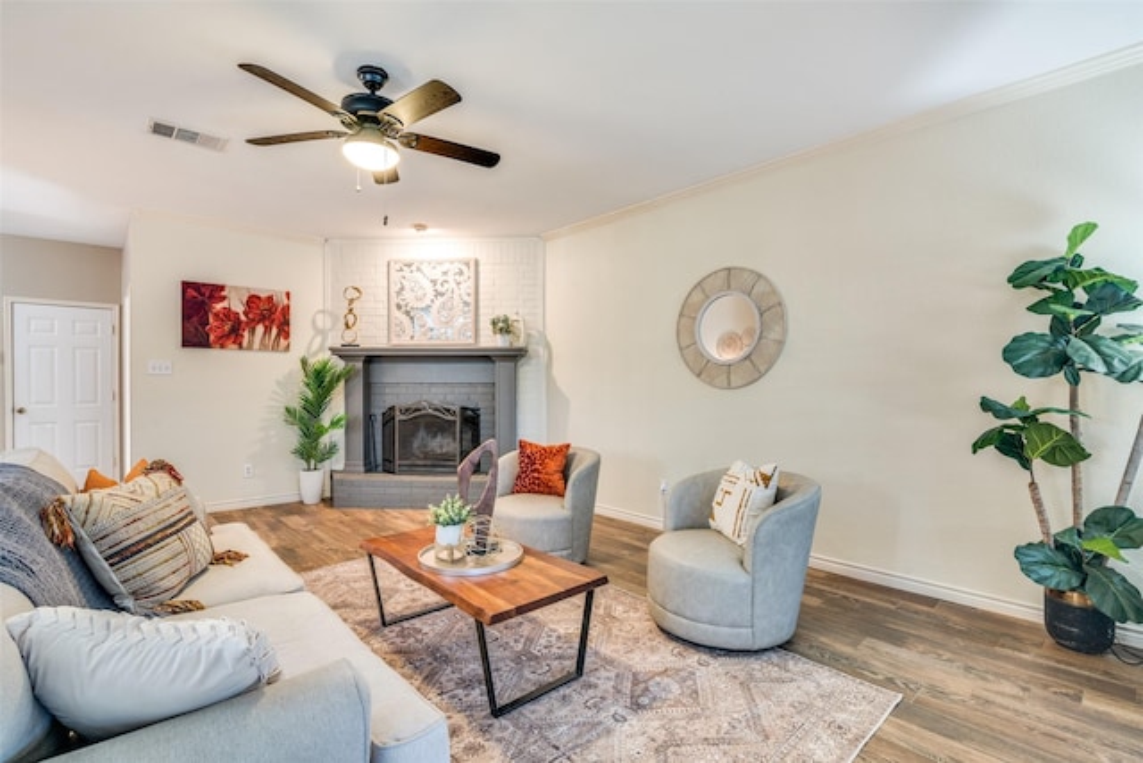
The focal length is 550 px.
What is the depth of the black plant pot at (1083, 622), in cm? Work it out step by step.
Opposite edges: (1043, 605), (1114, 641)
Actual span ≈ 35.6 cm
Span in pixels = √((1114 - 1043)² + (641 - 605)²) = 80 px
Depth = focal length · actual span / span in pixels = 550 · 35.6 / 80 = 244.8 cm
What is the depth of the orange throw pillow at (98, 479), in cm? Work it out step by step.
Opposite edges: (82, 487), (118, 481)
Actual span ≈ 15.2 cm
Span in pixels = √((118 - 82)² + (487 - 481)²) = 36 px
Depth = focal length · actual span / span in pixels = 550 · 15.2 / 36 = 232.2 cm
